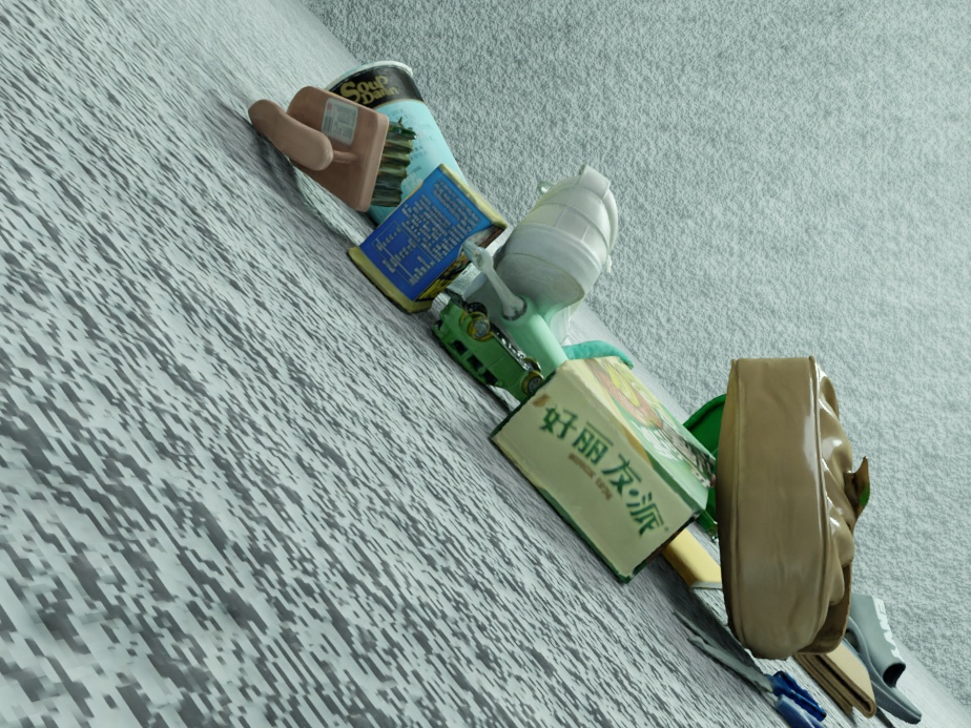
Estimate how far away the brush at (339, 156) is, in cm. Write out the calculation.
Edges: (258, 100), (396, 203)
Real size across the view ≈ 11.7 cm
Size in the image = √((396 − 258)² + (203 − 100)²) = 172 px
Focal length ≈ 960 px
Distance = focal length × real size / size in the image = 960 × 11.7 / 172 = 65.3 cm
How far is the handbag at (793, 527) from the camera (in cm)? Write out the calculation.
Edges: (785, 358), (785, 659)
Real size across the view ≈ 20.6 cm
Size in the image = 659 − 358 = 301 px
Distance = focal length × real size / size in the image = 960 × 20.6 / 301 = 65.7 cm
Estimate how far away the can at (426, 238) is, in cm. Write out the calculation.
Edges: (378, 289), (476, 192)
Real size across the view ≈ 9.2 cm
Size in the image = √((476 − 378)² + (289 − 192)²) = 138 px
Distance = focal length × real size / size in the image = 960 × 9.2 / 138 = 64.0 cm
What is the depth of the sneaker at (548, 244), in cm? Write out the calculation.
Edges: (608, 179), (513, 293)
Real size across the view ≈ 11.2 cm
Size in the image = √((608 − 513)² + (293 − 179)²) = 148 px
Distance = focal length × real size / size in the image = 960 × 11.2 / 148 = 72.6 cm
